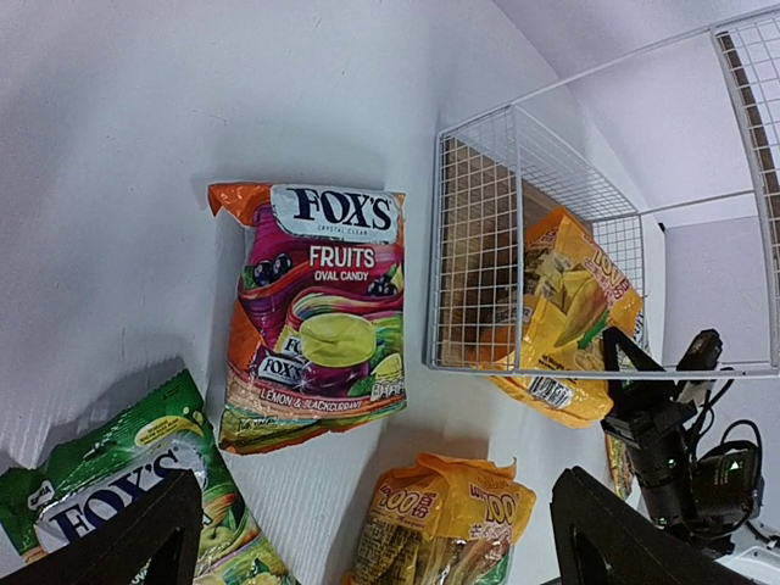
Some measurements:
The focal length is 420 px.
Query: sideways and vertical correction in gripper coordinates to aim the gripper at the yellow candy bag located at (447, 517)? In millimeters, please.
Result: To line the gripper up with the yellow candy bag located at (447, 517) in its own frame, it should move 43 mm to the right and 140 mm down.
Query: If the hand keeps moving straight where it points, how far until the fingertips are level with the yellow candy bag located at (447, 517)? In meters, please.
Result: The forward distance from the fingertips along the gripper's axis to the yellow candy bag located at (447, 517) is 0.084 m.
